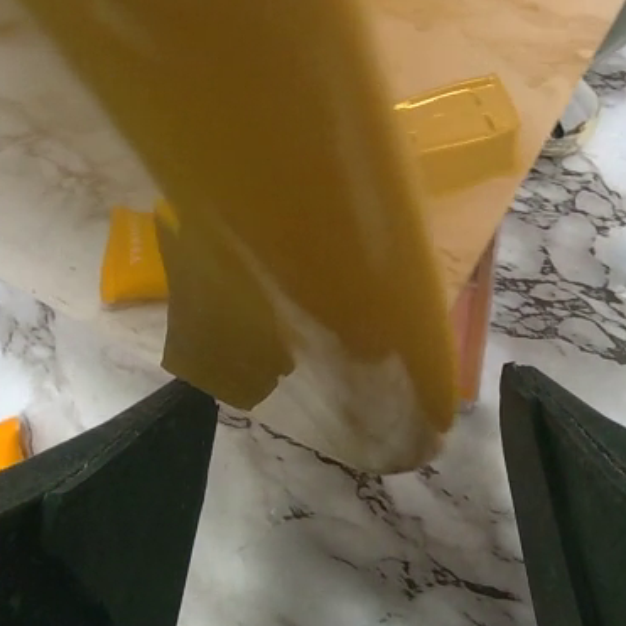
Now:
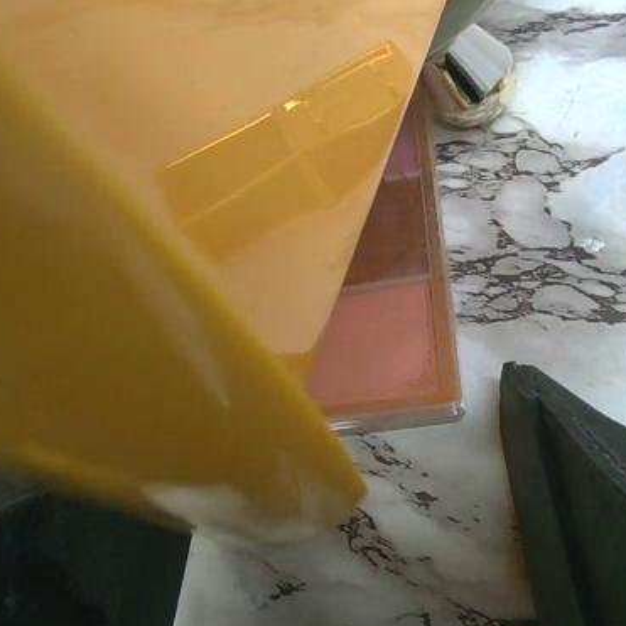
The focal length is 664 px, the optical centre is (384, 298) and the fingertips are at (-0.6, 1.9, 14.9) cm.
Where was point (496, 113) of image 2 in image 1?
[570, 151]
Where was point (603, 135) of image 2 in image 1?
out of view
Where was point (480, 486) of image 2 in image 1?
[476, 471]
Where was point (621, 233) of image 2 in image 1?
out of view
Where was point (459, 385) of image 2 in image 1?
[478, 385]
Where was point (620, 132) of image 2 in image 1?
out of view
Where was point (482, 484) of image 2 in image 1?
[478, 469]
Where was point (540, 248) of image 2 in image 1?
[577, 283]
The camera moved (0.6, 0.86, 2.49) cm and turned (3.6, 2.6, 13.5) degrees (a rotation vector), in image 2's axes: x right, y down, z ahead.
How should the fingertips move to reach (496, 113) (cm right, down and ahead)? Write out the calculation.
Same point in image 1: (570, 151)
Lens distortion: small
Corrected for the turn = (570, 151) rotated by (-3.6, -2.6, -13.5) degrees = (502, 160)
Parallax in y = 160 - 113 = 47 px
Pixels from centre = 160 - 298 = -138 px
Depth = (focal length * move down - pixels from centre * move ahead) / parallax = (664 * 0.86 - (-138) * 2.49) / 47 = (571.04 - (-343.62)) / 47 = 914.66 / 47 = 19.5 cm
Right of the camera = (x - centre x) * depth / focal length = (496 - 384) * 19.5 / 664 = 3.3 cm
Down from the camera = (y - centre y) * depth / focal length = (113 - 298) * 19.5 / 664 = -5.4 cm
From the fingertips = (right, down, depth) - fingertips = (3.3, -5.4, 19.5) - (-0.6, 1.9, 14.9) = (3.9, -7.3, 4.6) cm
Between the fingers? no
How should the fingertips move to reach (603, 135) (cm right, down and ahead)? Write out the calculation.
Same point in image 1: out of view, so can't triangulate
Depth by eye ~ 18.2 cm
Right of the camera = (x - centre x) * depth / focal length = (603 - 384) * 18.2 / 664 = 6.0 cm
Down from the camera = (y - centre y) * depth / focal length = (135 - 298) * 18.2 / 664 = -4.5 cm
From the fingertips = (right, down, depth) - fingertips = (6.0, -4.5, 18.2) - (-0.6, 1.9, 14.9) = (6.6, -6.4, 3.3) cm
Between the fingers? no
